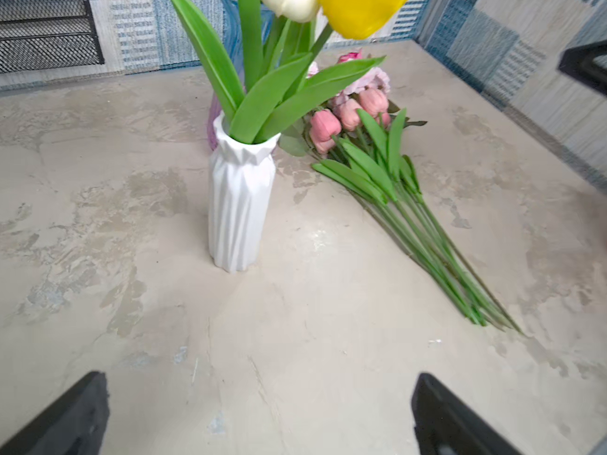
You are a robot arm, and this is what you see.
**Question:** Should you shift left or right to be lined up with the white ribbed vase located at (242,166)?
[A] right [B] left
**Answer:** B

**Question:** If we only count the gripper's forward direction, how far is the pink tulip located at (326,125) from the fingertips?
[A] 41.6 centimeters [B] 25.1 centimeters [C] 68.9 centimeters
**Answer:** A

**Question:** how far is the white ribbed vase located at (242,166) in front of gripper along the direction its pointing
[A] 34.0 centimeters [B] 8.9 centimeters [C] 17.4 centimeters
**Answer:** C

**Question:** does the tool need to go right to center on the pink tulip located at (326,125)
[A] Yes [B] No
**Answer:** A

